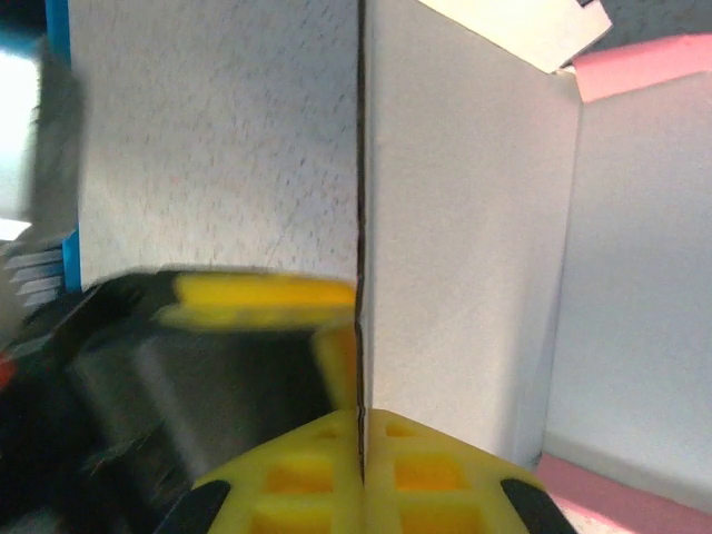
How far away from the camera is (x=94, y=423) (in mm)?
87

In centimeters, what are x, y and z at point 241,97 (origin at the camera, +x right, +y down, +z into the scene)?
(-8.1, -12.2, 30.4)

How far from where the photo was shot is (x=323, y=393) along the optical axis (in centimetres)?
9.4

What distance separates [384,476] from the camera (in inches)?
2.56

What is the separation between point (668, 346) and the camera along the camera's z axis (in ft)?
0.628

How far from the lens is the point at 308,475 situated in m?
0.072

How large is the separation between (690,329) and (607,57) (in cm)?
12.0

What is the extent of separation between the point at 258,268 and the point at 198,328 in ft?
0.807

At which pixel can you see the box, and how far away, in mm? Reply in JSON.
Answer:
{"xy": [467, 223], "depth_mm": 146}

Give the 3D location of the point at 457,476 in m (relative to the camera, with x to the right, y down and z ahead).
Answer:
(0.016, 0.032, 0.068)

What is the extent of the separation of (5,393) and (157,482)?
3.4 cm

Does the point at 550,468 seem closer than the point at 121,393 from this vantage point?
No

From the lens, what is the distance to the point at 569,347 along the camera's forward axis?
216 mm

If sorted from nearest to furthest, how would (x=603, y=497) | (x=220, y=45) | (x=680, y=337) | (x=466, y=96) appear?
(x=466, y=96) → (x=680, y=337) → (x=603, y=497) → (x=220, y=45)

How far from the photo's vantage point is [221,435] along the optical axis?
0.291 ft

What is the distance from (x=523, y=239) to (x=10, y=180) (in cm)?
16.3

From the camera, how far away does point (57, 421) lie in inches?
3.41

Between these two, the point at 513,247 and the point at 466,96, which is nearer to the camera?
the point at 466,96
